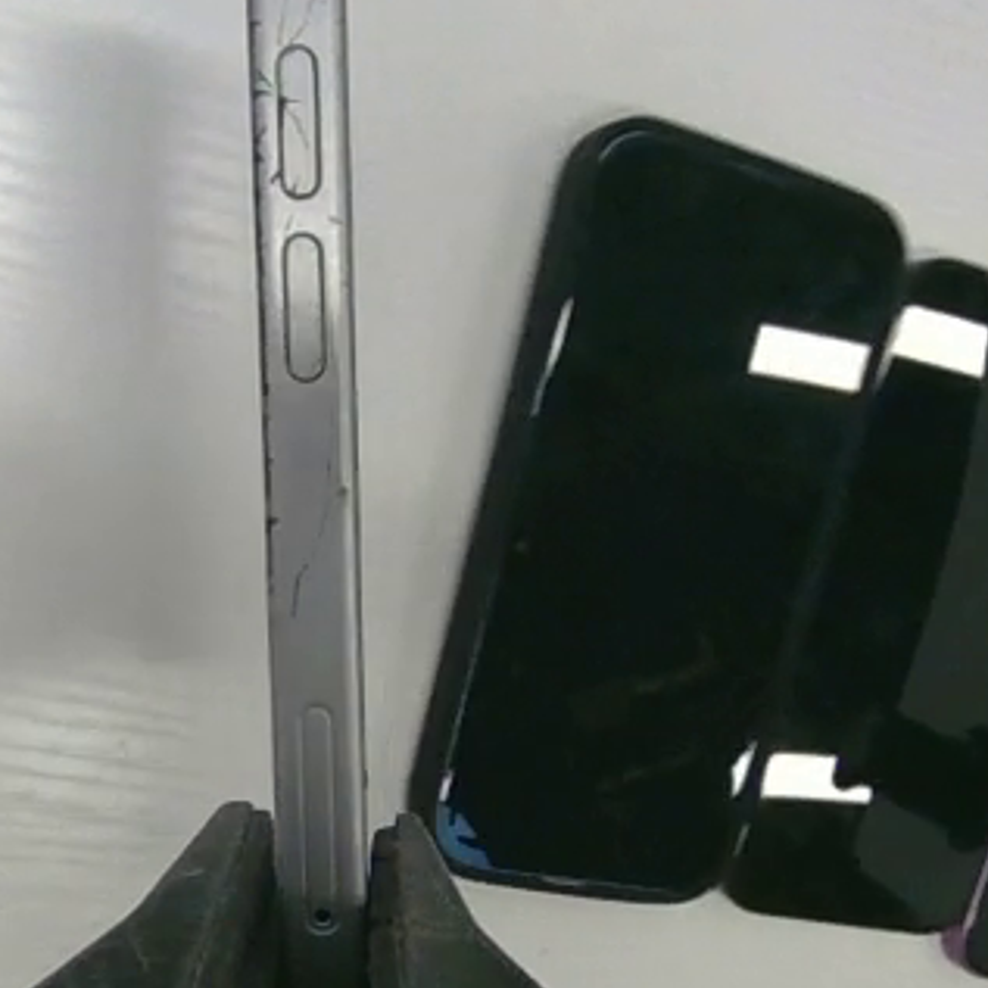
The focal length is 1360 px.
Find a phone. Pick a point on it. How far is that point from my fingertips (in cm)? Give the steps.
Where the fingertips would meet: at (336, 836), depth ≈ 14.9 cm
Phone: at (715, 303), depth ≈ 26.6 cm
Ahead = object depth − fingertip depth = 26.6 − 14.9 = 11.7 cm
Right of the fingertips ≈ 7.1 cm
Down from the fingertips ≈ -9.2 cm
Straight-line distance = √(ahead² + right² + down²) = √(11.7² + 7.1² + (-9.2)²) = 16.5 cm
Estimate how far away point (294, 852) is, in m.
0.12
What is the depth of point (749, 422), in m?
0.28
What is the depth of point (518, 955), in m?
0.30
